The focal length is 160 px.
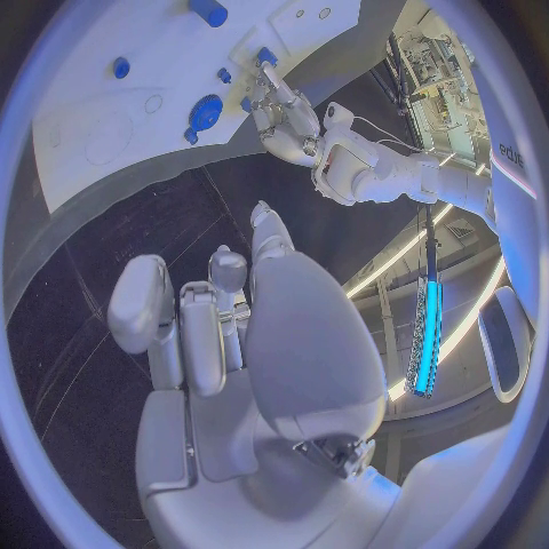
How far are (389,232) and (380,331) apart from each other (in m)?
1.78

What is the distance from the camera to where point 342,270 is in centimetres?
132.9

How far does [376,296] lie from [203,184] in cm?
295.2

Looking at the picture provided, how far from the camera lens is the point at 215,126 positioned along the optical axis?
0.26 m

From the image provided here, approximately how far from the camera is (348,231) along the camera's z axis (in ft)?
3.84

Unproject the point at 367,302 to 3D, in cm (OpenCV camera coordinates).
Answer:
(182.5, 42.8, 253.3)

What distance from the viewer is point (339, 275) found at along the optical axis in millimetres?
1342

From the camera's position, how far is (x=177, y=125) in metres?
0.18

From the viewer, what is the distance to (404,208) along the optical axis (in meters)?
1.09

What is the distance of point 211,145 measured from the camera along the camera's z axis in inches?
12.45

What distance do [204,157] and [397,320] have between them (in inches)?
127.11

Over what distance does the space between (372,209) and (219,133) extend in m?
1.28

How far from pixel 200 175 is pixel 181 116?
61.3 centimetres

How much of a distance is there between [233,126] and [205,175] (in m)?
0.50

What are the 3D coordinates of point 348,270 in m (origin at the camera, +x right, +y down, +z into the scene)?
(0.728, -0.026, 1.331)

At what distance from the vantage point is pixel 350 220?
112.9 cm

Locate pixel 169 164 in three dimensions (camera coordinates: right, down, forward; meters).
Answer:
(-0.208, -0.182, 0.249)

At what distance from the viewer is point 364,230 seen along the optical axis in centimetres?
117.2
